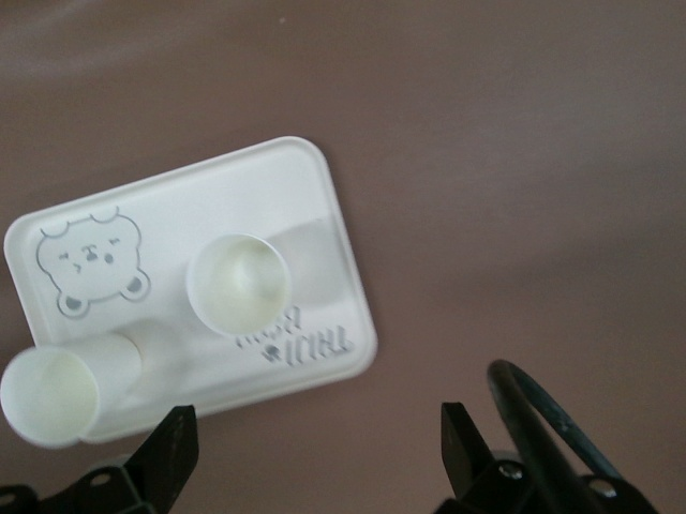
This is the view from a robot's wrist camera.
How much further along its pointing direction must the tool tip go to reach the level of the cup seen at (58, 390)?
[A] 9.6cm [B] 15.7cm [C] 25.5cm
[B] 15.7cm
For alignment with the cup seen at (58, 390), is a left correction of the hand required?
[A] No [B] Yes
[B] Yes
